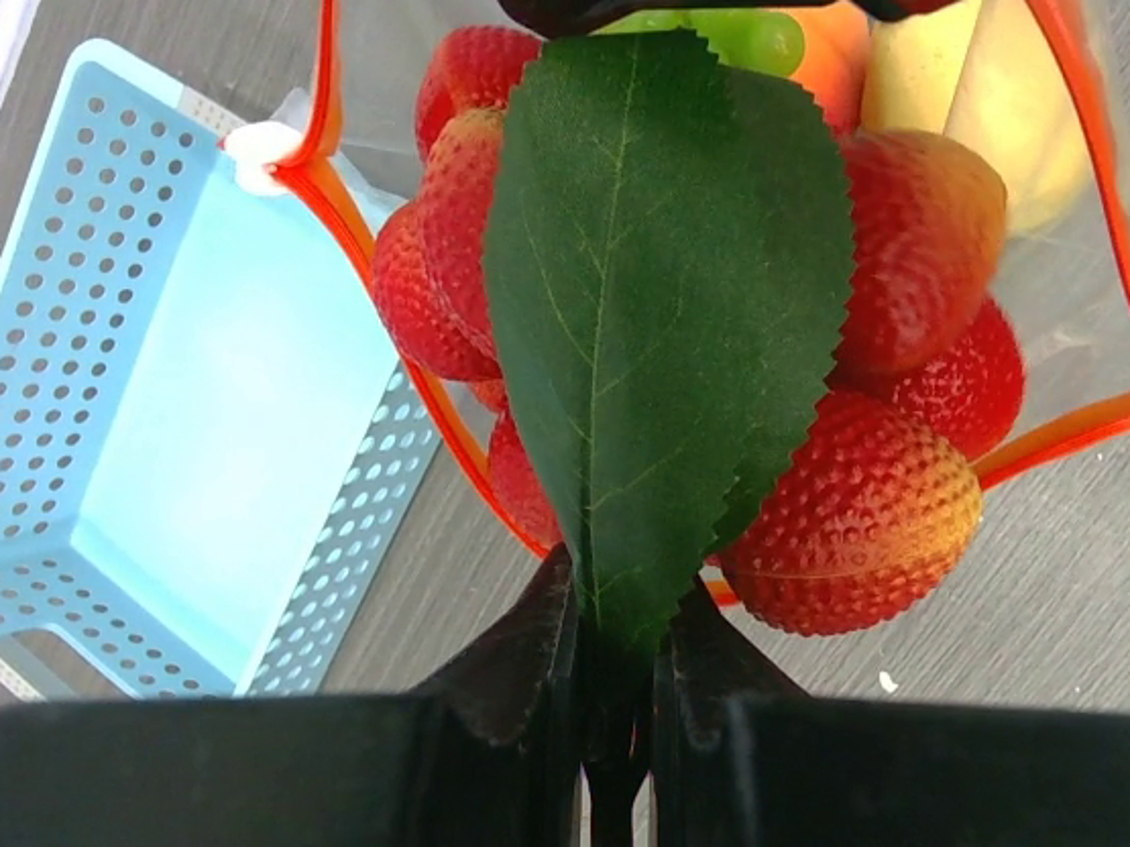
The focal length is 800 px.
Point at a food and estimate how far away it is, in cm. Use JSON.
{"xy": [870, 518], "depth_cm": 10.0}
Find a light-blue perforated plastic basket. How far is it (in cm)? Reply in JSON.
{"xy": [204, 438], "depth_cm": 44.0}
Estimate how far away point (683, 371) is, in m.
0.090
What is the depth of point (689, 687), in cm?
8.2
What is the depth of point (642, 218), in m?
0.089
